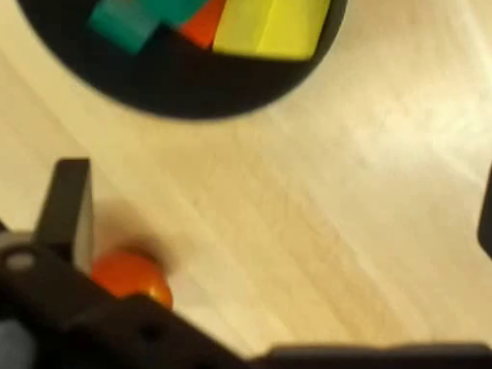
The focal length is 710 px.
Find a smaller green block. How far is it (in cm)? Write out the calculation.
Location: (119, 18)
Endpoints: (98, 3), (148, 39)
Size in pixels = sqrt((148 - 98)^2 + (39 - 3)^2) = 62 px
Physical size ≈ 3.3 cm
Distance = focal length * physical size / size in pixels = 710 * 3.3 / 62 = 37.8 cm
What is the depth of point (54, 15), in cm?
38.0
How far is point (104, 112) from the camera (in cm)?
48.1
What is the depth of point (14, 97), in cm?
49.9
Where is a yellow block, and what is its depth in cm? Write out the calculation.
Location: (274, 12)
Endpoints: (223, 13), (322, 26)
Size in pixels = sqrt((322 - 223)^2 + (26 - 13)^2) = 100 px
Physical size ≈ 5.2 cm
Distance = focal length * physical size / size in pixels = 710 * 5.2 / 100 = 36.9 cm
